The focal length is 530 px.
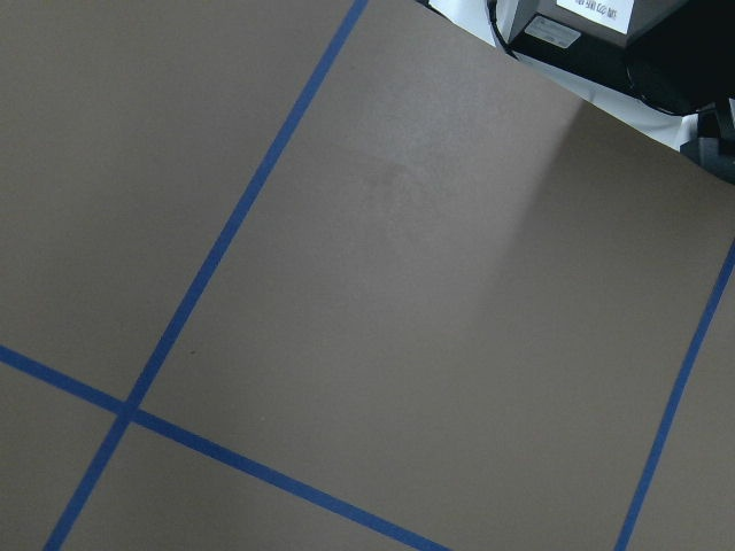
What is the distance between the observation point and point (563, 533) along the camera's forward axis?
429 millimetres

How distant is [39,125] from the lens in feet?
1.280

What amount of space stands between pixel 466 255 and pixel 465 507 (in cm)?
20.1

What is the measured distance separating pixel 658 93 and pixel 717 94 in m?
0.053

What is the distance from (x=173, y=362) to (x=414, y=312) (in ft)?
0.610

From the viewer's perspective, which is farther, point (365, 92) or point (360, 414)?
point (365, 92)

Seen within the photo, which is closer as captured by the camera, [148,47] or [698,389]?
[148,47]

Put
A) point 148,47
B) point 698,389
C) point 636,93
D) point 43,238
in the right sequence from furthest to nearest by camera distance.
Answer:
1. point 636,93
2. point 698,389
3. point 148,47
4. point 43,238

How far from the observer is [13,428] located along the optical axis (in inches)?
14.40

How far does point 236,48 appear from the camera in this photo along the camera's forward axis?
0.423m

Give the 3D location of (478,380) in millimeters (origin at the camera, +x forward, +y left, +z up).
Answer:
(430, -88, -86)

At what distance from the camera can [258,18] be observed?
42.9 cm

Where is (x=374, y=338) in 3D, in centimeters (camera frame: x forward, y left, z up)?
(41.8, -0.5, -5.1)

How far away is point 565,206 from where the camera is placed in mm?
460

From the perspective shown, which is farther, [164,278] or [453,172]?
[453,172]

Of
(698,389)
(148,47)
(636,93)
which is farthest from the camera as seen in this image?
(636,93)

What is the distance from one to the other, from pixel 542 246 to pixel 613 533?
0.802ft

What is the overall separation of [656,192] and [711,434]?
21.8 cm

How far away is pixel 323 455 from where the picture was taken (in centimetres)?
40.2

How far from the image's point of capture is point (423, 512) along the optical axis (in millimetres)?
410

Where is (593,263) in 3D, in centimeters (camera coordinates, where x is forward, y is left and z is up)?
(45.9, -19.4, 0.9)

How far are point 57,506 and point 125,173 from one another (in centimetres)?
24.1

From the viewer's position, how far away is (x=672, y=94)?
54.6 centimetres
